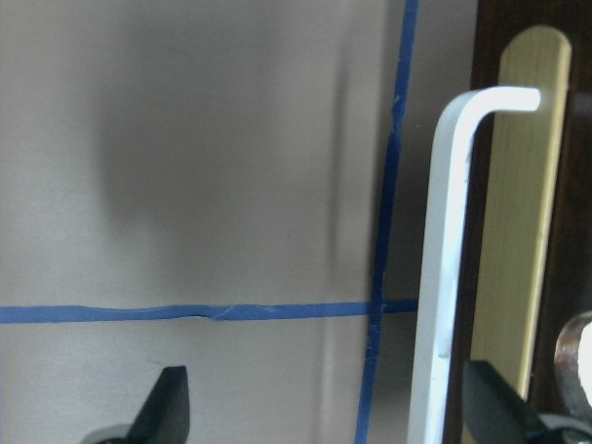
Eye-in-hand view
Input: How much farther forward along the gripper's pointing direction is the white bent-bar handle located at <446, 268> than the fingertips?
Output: 0.7 in
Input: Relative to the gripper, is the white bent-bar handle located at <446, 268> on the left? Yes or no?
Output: no
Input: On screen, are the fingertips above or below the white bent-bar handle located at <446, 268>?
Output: below
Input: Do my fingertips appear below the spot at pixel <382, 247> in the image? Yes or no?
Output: yes
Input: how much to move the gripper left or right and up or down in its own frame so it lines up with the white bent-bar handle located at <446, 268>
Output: right 1.9 in, up 1.3 in
